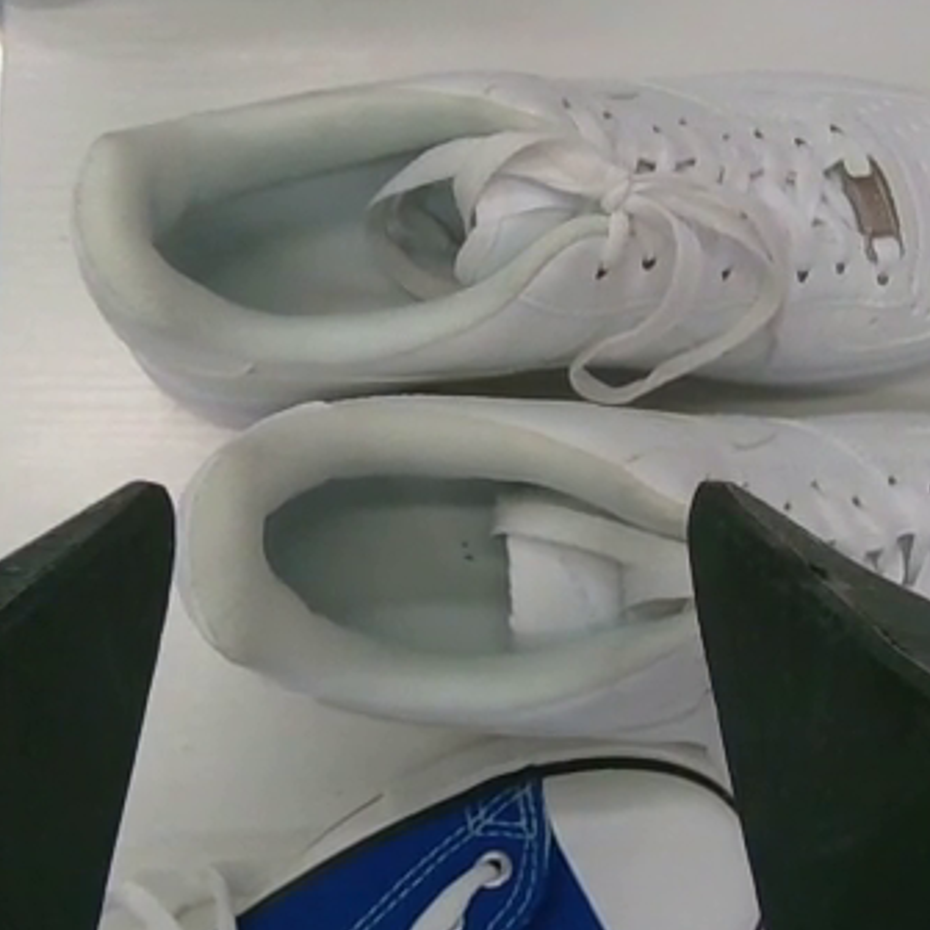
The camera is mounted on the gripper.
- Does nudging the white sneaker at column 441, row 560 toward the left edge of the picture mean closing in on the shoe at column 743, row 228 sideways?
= no
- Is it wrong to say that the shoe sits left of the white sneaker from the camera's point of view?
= yes
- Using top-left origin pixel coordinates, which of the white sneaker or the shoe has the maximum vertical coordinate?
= the white sneaker
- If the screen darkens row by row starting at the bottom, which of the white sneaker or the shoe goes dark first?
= the white sneaker
